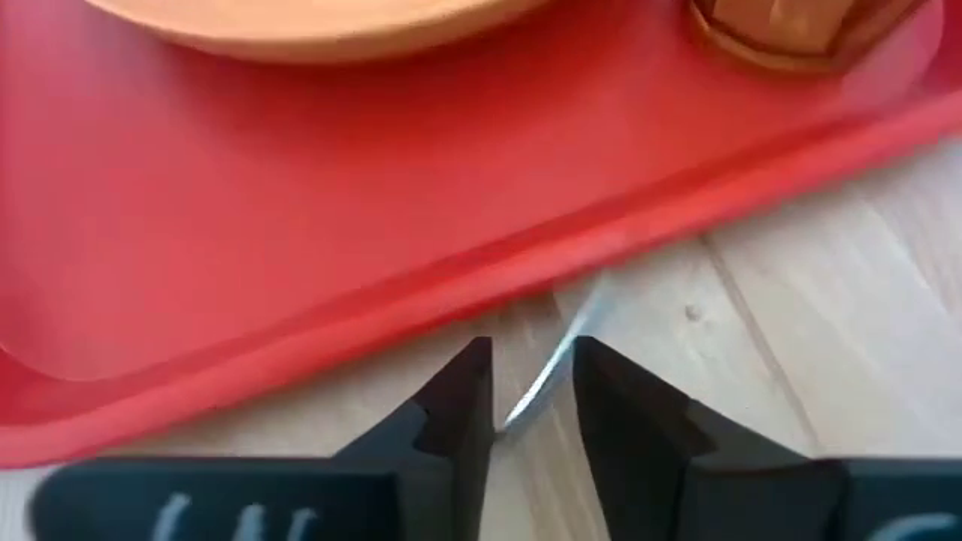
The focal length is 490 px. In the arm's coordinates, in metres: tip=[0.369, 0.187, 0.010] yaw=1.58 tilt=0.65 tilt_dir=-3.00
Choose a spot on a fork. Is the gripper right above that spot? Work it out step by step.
Fork: pixel (549, 368)
Spot straight below the gripper: (529, 361)
Error right in the image: about 0.005 m
Error up in the image: about -0.001 m
Image right, in the arm's axes = (cos(yaw), sin(yaw)) = (cos(1.58), sin(1.58)) = (-0.009, 1.000)
Image up, in the arm's axes = (-sin(yaw), cos(yaw)) = (-1.000, -0.009)
Move = error right * image right + error up * image up = 0.005 * (-0.009, 1.000) + (-0.001) * (-1.000, -0.009) = (0.001, 0.005) m
Goal = tip + move = (0.369, 0.187) + (0.001, 0.005) = (0.370, 0.192) m
Length of the move = sqrt(0.001^2 + 0.005^2) = 0.005 m
Lined up (within 0.02 m)? 0.005 < 0.02, so yes
